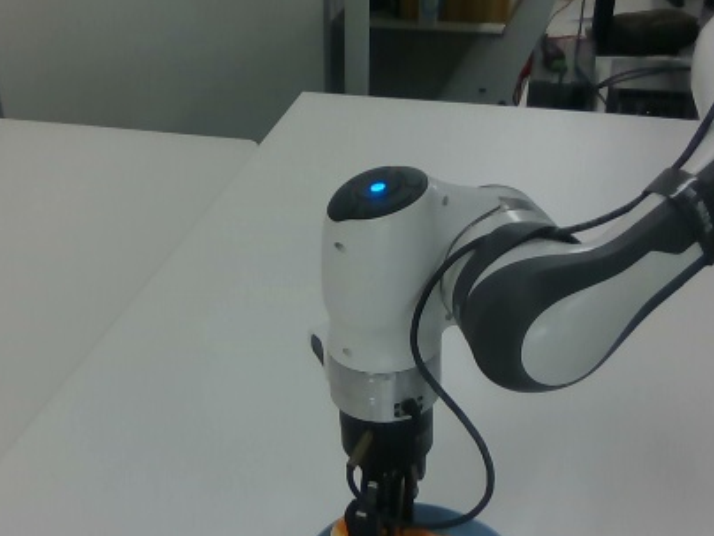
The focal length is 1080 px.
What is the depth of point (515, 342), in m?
0.692
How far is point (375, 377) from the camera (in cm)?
78.9
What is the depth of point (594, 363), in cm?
70.5
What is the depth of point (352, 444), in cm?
85.3
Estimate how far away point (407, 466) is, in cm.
85.0
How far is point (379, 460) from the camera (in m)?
0.846
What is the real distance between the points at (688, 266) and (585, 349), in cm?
8.7
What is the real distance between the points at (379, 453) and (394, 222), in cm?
20.3
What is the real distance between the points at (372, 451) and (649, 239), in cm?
26.7
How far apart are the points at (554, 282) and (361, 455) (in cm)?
23.2
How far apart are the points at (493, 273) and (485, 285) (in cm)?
1.0
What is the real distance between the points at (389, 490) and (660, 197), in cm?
31.4
